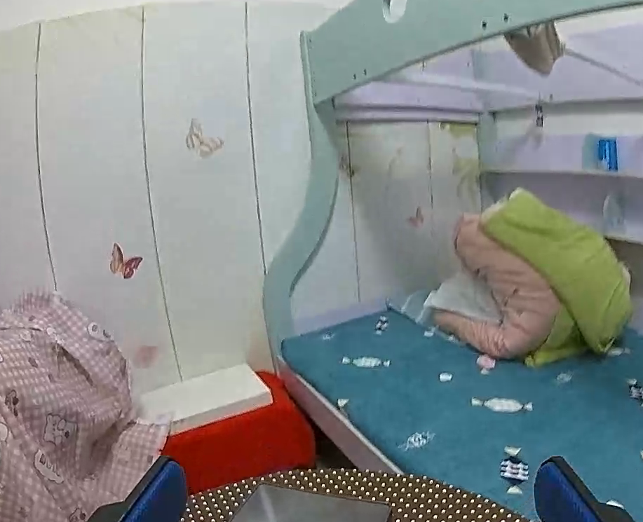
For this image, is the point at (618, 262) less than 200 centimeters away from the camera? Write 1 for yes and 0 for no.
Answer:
1
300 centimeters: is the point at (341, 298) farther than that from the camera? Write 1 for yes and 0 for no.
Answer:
0
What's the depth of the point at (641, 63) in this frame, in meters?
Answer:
1.175 meters.
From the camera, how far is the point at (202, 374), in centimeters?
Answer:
162.3 centimeters.
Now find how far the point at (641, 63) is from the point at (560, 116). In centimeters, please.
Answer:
48.0 centimeters.
